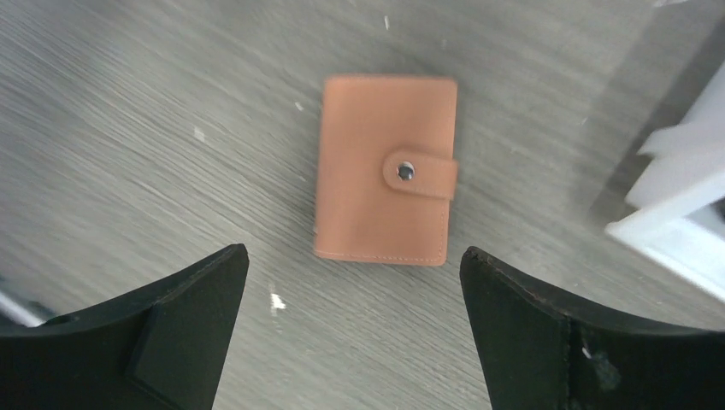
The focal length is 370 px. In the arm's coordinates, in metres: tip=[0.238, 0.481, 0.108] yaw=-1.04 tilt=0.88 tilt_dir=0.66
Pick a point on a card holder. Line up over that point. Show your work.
Card holder: pixel (386, 166)
Going straight down, the gripper lands at: (368, 241)
Error right in the picture ≈ 0.010 m
Error up in the picture ≈ 0.041 m
Picture right, in the arm's axes = (cos(yaw), sin(yaw)) = (cos(-1.04), sin(-1.04)) = (0.506, -0.862)
Picture up, in the arm's axes = (-sin(yaw), cos(yaw)) = (0.862, 0.506)
Move = error right × picture right + error up × picture up = 0.010 × (0.506, -0.862) + 0.041 × (0.862, 0.506) = (0.040, 0.012) m
Goal = tip + move = (0.238, 0.481) + (0.040, 0.012) = (0.278, 0.493) m
Distance to move = √(0.040² + 0.012²) = 0.042 m
Lined up to begin with (within 0.02 m)? 0.042 ≥ 0.02, so no
